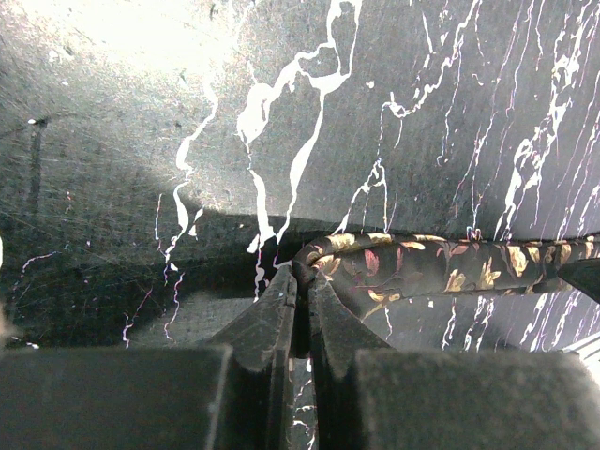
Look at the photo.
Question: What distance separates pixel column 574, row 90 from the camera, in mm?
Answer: 300

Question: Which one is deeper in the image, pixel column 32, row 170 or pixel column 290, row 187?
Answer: pixel column 290, row 187

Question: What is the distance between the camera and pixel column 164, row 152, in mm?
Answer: 126

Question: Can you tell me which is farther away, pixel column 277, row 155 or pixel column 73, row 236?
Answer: pixel column 277, row 155

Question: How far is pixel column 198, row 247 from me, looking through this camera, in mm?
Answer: 143

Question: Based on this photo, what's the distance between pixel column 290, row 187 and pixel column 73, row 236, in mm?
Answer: 77

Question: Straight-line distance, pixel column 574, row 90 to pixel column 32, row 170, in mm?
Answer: 350

